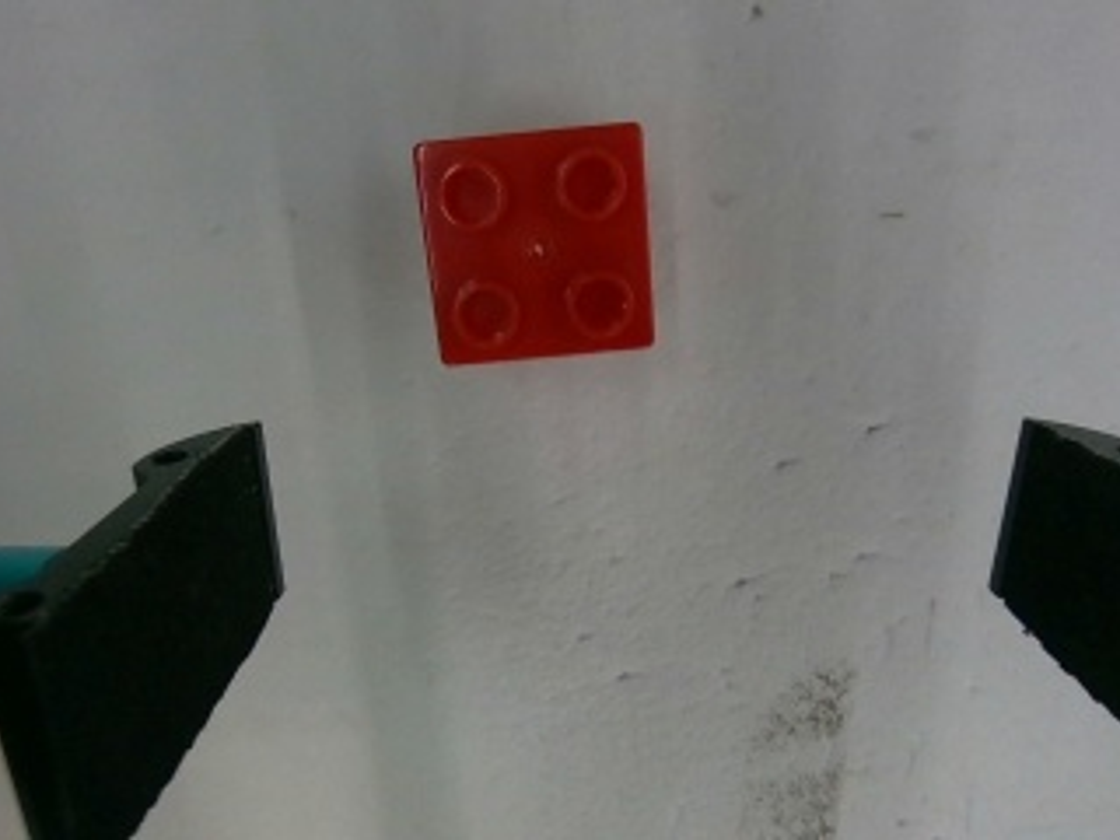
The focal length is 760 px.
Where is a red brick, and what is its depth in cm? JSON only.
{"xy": [537, 243], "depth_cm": 10.4}
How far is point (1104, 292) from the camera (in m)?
0.151
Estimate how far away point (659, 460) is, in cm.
15.8
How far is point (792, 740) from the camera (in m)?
0.179
